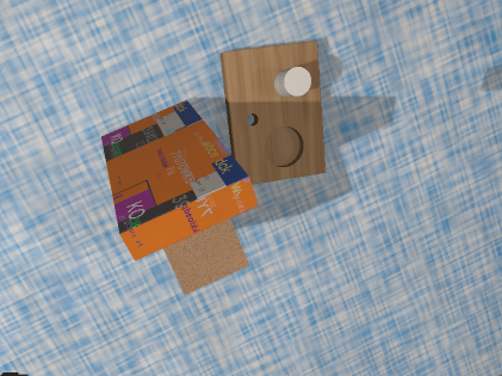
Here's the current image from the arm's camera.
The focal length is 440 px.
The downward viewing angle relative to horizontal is 72 deg.
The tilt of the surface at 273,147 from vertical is 90 deg.
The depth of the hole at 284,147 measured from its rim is 0.3 inches.
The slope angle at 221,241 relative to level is 0 deg.
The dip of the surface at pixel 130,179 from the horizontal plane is 71 deg.
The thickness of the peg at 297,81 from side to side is 0.8 inches.
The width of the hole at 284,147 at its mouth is 1.2 inches.
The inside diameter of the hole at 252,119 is 0.4 inches.
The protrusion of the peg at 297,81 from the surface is 0.9 inches.
